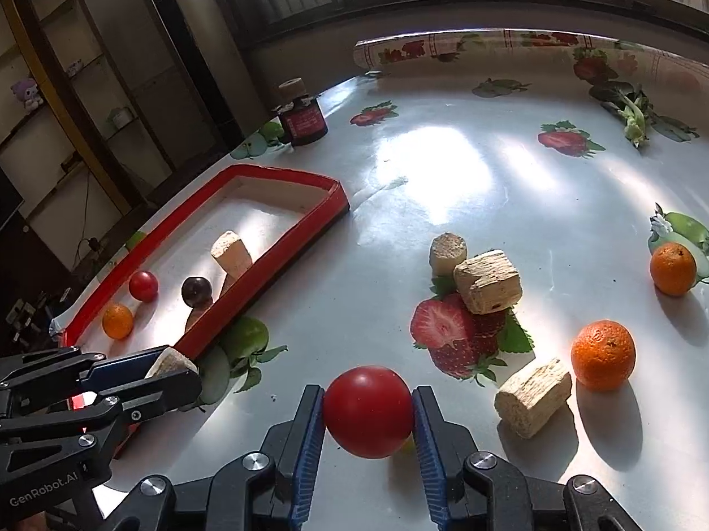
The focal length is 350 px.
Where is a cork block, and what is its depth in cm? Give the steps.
Pixel: (487, 280)
Edges: (478, 255), (498, 310)
Size in pixels = sqrt((498 - 478)^2 + (310 - 255)^2) = 59 px
Real size: about 3.3 cm
Distance from the camera = focal length * real size / size in pixels = 350 * 3.3 / 59 = 19.6 cm
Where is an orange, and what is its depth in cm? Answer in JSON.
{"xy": [603, 351], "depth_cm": 13.7}
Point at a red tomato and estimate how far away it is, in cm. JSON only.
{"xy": [367, 405], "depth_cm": 10.9}
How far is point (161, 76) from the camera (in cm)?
143.2
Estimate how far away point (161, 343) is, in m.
0.266
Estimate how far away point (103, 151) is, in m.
1.426
